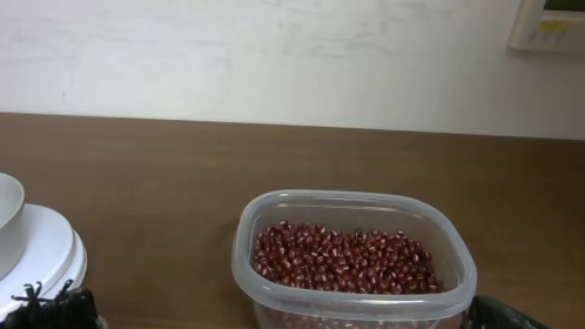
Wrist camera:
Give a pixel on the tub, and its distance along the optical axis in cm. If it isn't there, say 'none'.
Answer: x=352, y=301, 22.0 cm
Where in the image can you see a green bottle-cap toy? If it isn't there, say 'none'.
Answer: none
